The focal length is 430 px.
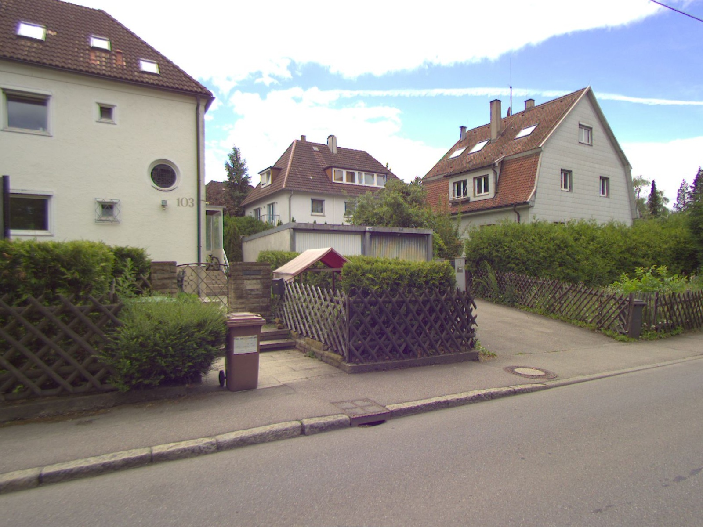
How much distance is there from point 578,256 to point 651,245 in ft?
16.1

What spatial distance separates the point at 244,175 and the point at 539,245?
33722 mm

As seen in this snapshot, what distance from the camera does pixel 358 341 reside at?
639cm

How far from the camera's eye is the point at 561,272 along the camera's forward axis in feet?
48.8

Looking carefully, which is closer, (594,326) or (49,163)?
(594,326)

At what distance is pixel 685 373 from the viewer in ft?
22.4

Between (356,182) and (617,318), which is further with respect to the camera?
(356,182)

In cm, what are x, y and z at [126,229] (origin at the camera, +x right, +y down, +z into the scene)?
(-716, -104, 1382)

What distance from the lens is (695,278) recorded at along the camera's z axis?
15.3 metres

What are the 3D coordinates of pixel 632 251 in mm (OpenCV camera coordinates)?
(11331, -449, 17352)

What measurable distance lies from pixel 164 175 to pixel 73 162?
259 cm

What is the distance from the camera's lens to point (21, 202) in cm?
1474

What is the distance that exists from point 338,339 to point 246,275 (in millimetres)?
3316

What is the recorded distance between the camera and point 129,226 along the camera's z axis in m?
13.9

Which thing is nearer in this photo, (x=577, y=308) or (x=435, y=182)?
(x=577, y=308)

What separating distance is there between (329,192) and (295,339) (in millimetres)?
27163

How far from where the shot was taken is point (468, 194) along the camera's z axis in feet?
88.4

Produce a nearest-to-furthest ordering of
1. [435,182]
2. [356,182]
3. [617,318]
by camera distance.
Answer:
1. [617,318]
2. [435,182]
3. [356,182]

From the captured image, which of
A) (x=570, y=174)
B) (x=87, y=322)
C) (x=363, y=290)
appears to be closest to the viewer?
(x=87, y=322)

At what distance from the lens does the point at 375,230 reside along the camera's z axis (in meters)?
17.0

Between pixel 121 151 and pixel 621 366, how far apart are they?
47.3 ft

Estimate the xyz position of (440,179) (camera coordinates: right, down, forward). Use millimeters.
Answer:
(6190, -5584, 29982)

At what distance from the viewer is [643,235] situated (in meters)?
18.5
